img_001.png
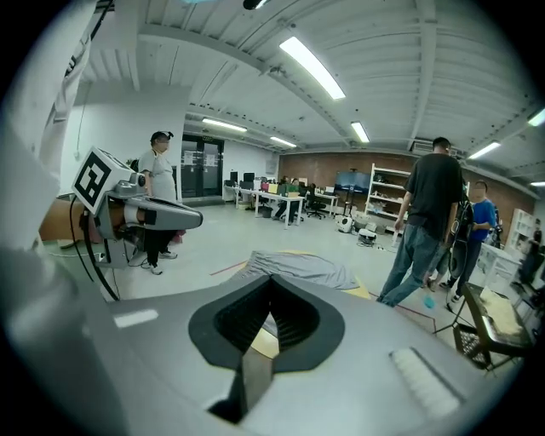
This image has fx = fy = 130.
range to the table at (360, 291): 0.44 m
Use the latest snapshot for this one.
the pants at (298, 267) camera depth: 0.61 m
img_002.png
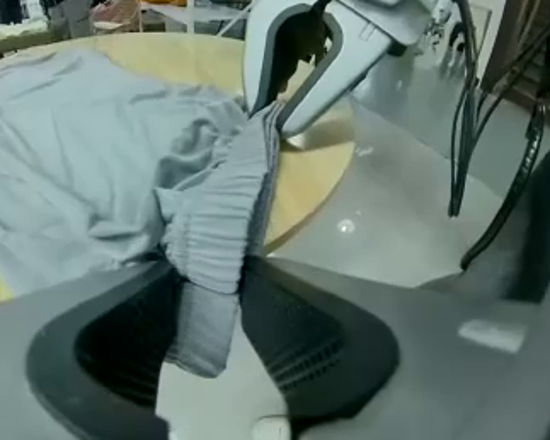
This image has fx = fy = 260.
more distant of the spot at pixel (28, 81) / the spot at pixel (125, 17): The spot at pixel (125, 17)
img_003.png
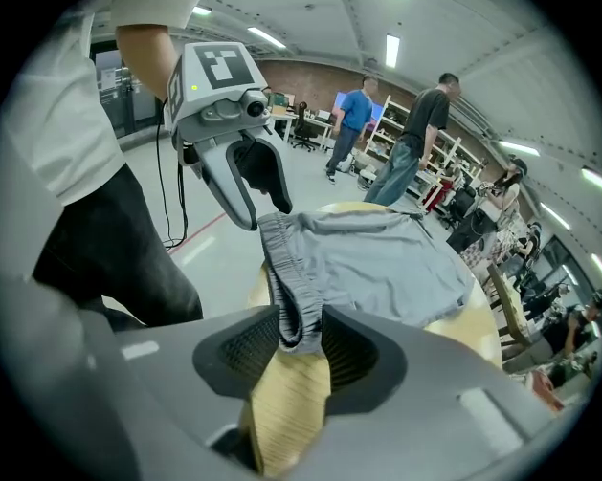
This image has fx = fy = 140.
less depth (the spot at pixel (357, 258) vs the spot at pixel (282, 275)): The spot at pixel (282, 275)
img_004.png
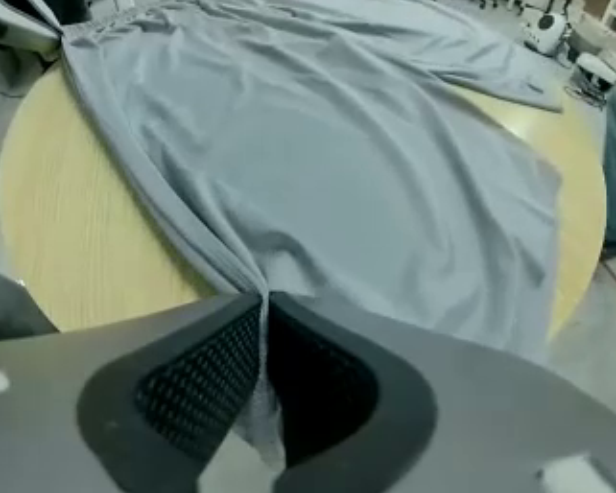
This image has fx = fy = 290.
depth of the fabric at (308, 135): 0.18 m
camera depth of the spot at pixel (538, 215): 0.16 m
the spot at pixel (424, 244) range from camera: 0.15 m
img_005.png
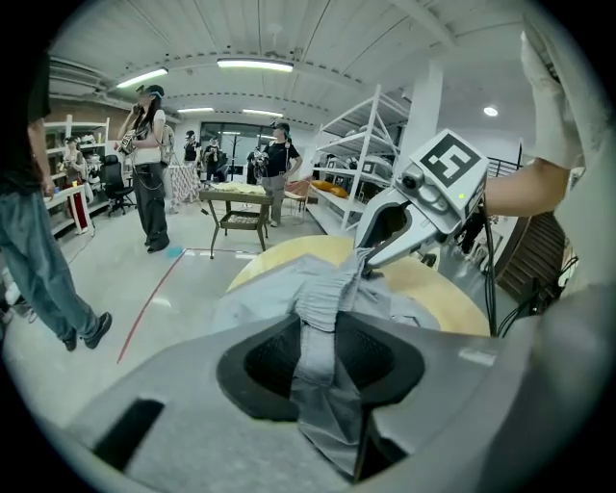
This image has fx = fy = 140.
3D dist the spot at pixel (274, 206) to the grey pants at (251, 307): 2.15 m
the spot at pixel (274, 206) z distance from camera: 2.15 m
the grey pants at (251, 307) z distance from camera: 0.17 m
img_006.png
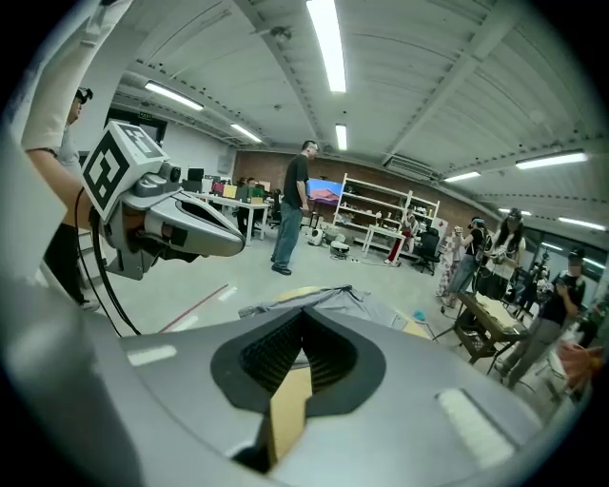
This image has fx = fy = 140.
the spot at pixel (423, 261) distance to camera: 3.51 m
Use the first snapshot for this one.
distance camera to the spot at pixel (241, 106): 2.54 m
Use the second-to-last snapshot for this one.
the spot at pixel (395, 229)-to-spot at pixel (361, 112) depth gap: 1.27 m
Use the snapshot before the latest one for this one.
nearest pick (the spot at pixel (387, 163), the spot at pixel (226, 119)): The spot at pixel (387, 163)
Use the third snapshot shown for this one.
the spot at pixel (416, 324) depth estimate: 0.14 m
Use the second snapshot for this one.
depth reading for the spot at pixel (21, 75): 0.18 m
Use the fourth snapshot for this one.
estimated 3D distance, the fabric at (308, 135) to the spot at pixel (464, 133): 0.12 m
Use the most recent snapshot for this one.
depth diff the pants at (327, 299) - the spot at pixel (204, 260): -1.25 m
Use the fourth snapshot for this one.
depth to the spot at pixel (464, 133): 0.19 m
